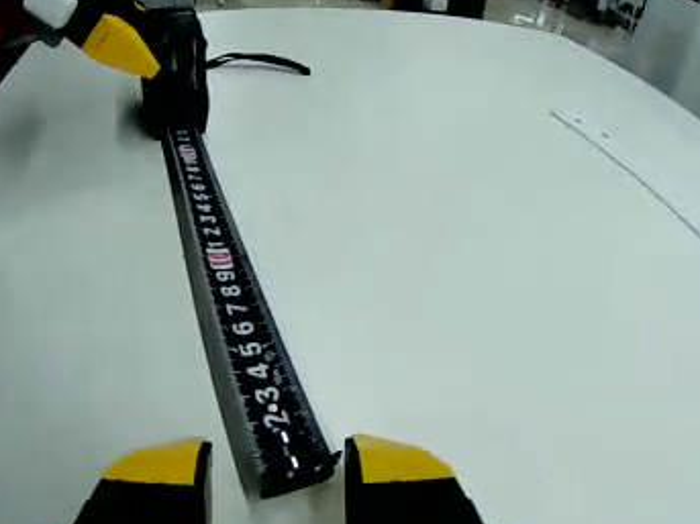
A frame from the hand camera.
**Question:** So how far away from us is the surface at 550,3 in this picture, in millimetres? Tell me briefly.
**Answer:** 4840 mm or so.

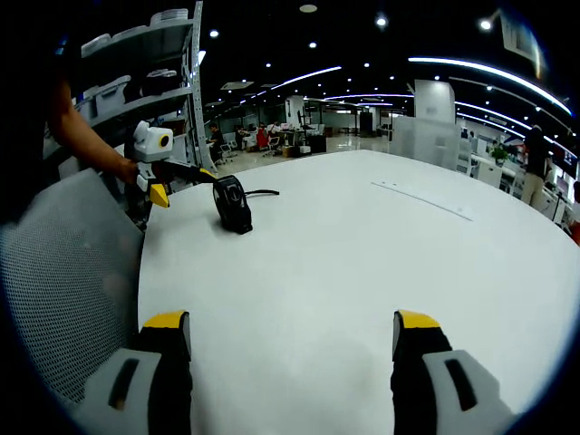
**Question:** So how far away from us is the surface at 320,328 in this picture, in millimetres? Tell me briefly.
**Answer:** 158 mm or so.

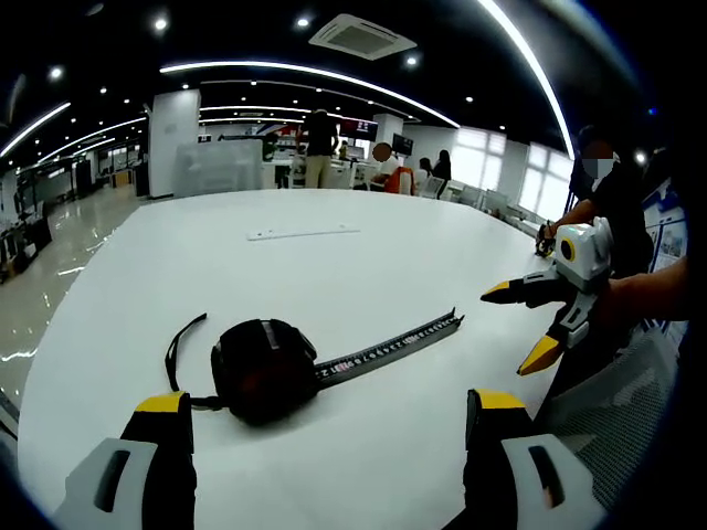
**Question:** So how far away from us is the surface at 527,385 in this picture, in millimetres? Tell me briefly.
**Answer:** 212 mm or so.

